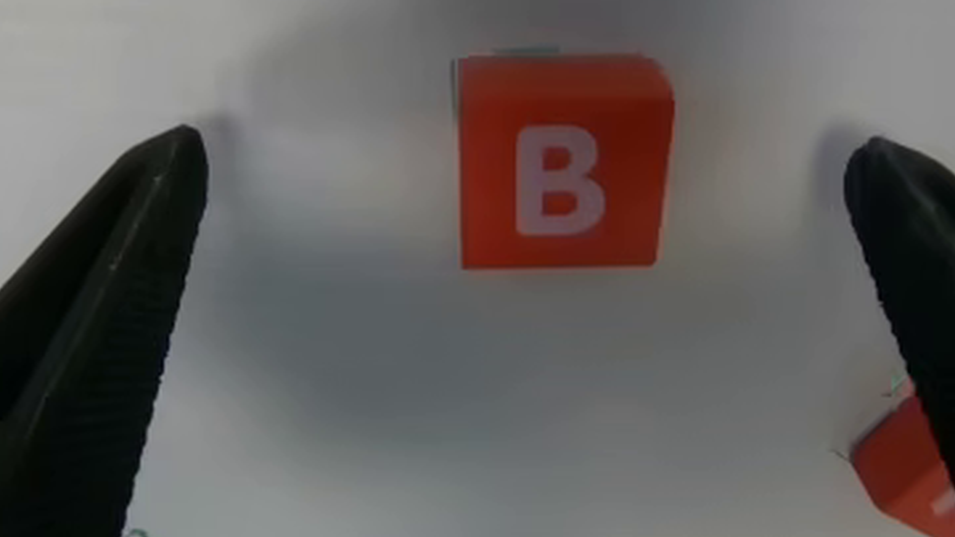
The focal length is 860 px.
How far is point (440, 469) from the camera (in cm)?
17.1
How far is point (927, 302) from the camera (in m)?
0.110
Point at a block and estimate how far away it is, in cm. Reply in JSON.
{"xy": [564, 117], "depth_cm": 11.5}
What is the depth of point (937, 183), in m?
0.114
